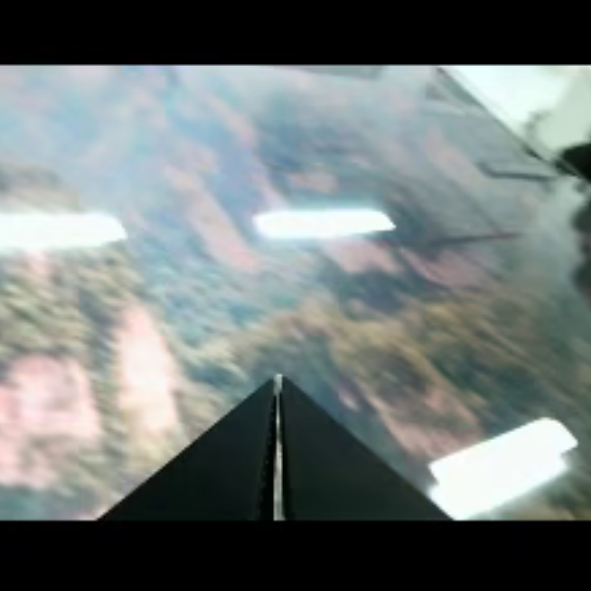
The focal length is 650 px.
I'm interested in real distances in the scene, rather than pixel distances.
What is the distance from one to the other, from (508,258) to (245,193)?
0.323m

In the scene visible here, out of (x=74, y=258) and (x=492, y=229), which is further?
(x=492, y=229)

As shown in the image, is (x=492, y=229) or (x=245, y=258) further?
(x=492, y=229)

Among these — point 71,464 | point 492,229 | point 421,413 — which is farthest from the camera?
point 492,229

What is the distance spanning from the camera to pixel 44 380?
382 mm

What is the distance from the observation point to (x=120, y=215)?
1.686 feet

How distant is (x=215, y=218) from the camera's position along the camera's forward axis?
0.568 meters

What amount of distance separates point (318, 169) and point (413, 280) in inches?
6.66

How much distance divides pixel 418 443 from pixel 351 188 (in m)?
0.316

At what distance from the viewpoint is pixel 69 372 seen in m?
0.393

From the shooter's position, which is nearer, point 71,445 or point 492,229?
point 71,445

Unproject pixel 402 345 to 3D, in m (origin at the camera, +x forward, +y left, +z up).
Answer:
(0.554, -0.091, -0.043)

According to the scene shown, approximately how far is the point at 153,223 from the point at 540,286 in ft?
1.462

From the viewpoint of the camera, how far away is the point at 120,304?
0.449m

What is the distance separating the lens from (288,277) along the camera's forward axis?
550mm

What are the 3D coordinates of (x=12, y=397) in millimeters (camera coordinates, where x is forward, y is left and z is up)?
(366, 162, -58)

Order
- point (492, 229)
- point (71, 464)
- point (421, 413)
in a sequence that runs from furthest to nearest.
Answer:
point (492, 229)
point (421, 413)
point (71, 464)

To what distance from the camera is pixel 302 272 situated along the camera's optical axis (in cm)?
56.5

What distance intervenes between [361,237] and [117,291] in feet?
0.904

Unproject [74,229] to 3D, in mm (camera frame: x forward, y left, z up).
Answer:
(481, 165, 50)

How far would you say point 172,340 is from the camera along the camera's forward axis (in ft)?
1.466

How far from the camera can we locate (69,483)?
0.349m

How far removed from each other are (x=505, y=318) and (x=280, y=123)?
32.9cm
